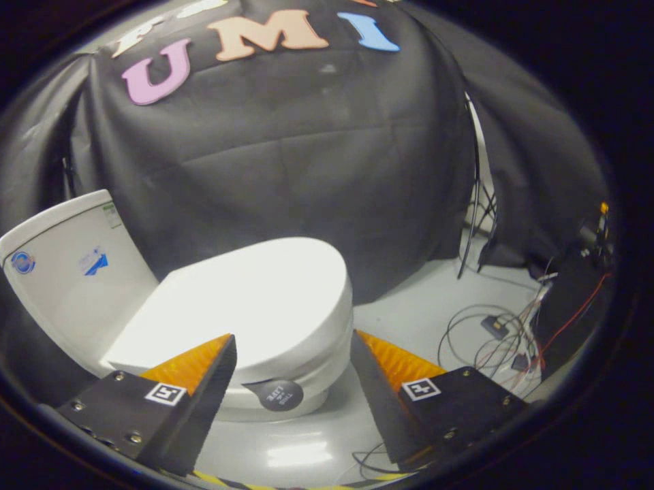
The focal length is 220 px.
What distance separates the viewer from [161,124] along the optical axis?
50.7 centimetres

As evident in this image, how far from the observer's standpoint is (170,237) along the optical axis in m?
0.69

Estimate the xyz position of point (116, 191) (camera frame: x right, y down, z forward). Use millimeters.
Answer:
(-814, -263, 561)

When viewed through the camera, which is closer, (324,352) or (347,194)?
(324,352)

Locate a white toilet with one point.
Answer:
(322,367)

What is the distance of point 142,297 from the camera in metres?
0.41

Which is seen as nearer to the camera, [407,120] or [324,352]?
[324,352]

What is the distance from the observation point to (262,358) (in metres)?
0.17

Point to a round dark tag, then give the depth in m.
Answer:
[274,395], 0.150 m

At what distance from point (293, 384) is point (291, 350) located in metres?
0.04

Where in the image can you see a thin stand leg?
[473,203]

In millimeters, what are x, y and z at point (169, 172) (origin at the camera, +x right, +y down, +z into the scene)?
(-533, -302, 597)

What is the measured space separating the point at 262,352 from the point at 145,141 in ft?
2.85

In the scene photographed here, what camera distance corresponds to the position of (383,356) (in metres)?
0.11

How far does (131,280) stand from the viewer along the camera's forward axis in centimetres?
39.6

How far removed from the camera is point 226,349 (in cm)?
11.0

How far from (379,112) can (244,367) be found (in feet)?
2.79

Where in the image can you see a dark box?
(575,300)

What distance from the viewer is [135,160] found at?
1.759 feet

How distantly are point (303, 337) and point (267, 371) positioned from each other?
0.05 m

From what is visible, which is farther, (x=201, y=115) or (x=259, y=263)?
(x=201, y=115)
